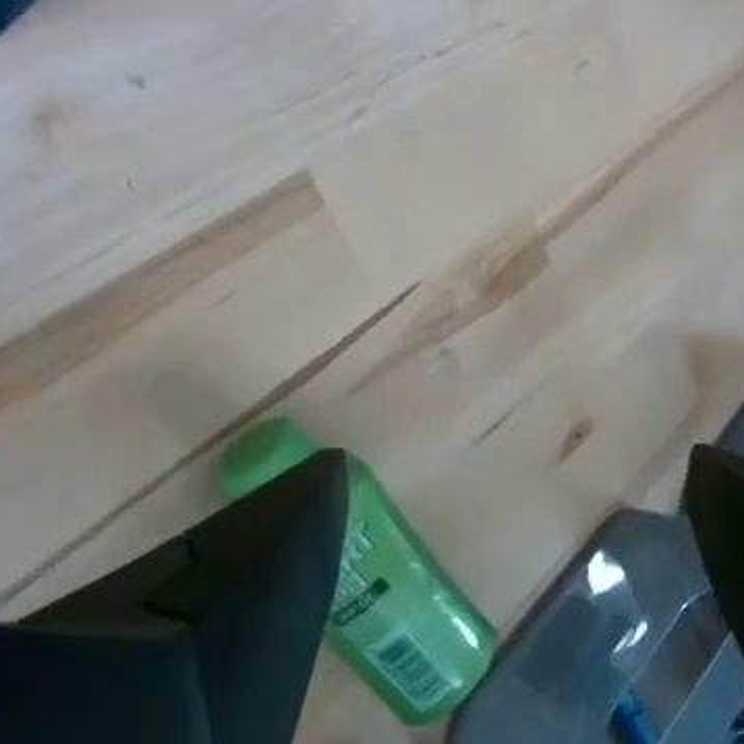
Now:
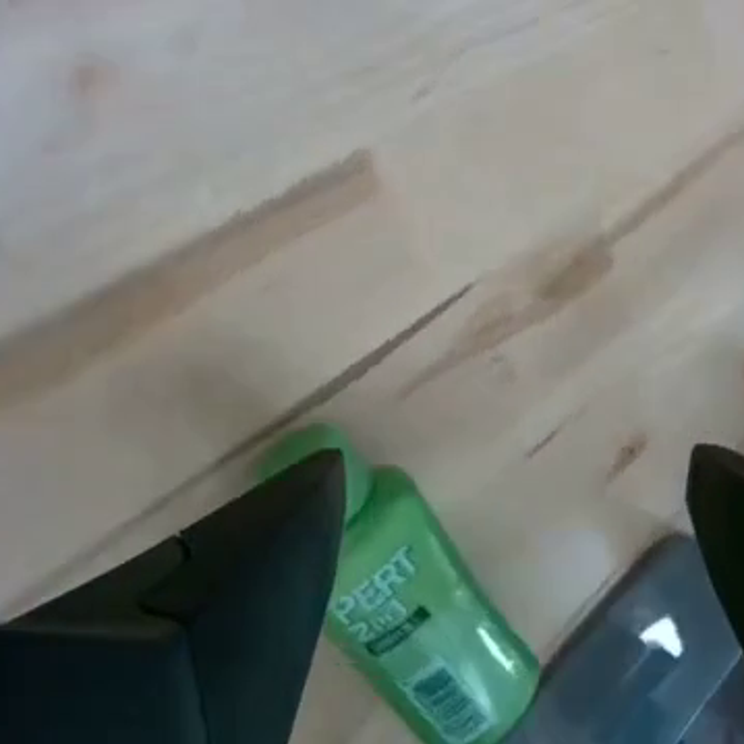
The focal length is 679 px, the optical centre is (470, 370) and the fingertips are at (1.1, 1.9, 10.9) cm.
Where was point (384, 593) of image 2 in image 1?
[344, 568]
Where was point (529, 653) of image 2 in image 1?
[485, 620]
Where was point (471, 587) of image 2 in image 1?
[426, 560]
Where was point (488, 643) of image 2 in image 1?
[445, 611]
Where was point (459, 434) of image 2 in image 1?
[411, 422]
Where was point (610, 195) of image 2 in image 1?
[541, 199]
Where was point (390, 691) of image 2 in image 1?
[354, 657]
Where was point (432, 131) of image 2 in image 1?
[368, 149]
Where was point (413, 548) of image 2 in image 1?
[369, 526]
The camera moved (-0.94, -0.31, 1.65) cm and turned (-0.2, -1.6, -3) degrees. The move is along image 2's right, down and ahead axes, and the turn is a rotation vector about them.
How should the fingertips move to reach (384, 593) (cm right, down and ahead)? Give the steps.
In image 1: (344, 568)
Lens distortion: small
Corrected for the turn = (344, 568) rotated by (0.2, 1.6, 3) degrees = (354, 558)
Shift in y = 558 − 593 = -35 px
Pixels from centre = 558 − 370 = 188 px
Depth = (focal length × move down − pixels from centre × move ahead) / shift = (679 × (-0.31) − 188 × 1.65) / (-35) = (-210.49 − 310.2) / (-35) = -520.69 / (-35) = 14.9 cm
Right of the camera = (x − centre x) × depth / focal length = (384 − 470) × 14.9 / 679 = -1.9 cm
Down from the camera = (y − centre y) × depth / focal length = (593 − 370) × 14.9 / 679 = 4.9 cm
Offset = (right, down, depth) − fingertips = (-1.9, 4.9, 14.9) − (1.1, 1.9, 10.9) = (-3.0, 3.0, 4.0) cm
Would closing now pinch that exact spot? no
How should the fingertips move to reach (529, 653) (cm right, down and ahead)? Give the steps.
In image 1: (485, 620)
Lens distortion: small
Corrected for the turn = (485, 620) rotated by (0.2, 1.6, 3) degrees = (491, 618)
Shift in x = 491 − 529 = -38 px
Pixels from centre = 491 − 470 = 21 px
Depth = (focal length × move right − pixels from centre × move ahead) / shift = (679 × (-0.94) − 21 × 1.65) / (-38) = (-638.26 − 34.65) / (-38) = -672.91 / (-38) = 17.7 cm
Right of the camera = (x − centre x) × depth / focal length = (529 − 470) × 17.7 / 679 = 1.5 cm
Down from the camera = (y − centre y) × depth / focal length = (653 − 370) × 17.7 / 679 = 7.4 cm
Offset = (right, down, depth) − fingertips = (1.5, 7.4, 17.7) − (1.1, 1.9, 10.9) = (0.4, 5.5, 6.8) cm
Would closing now pinch that exact spot? no
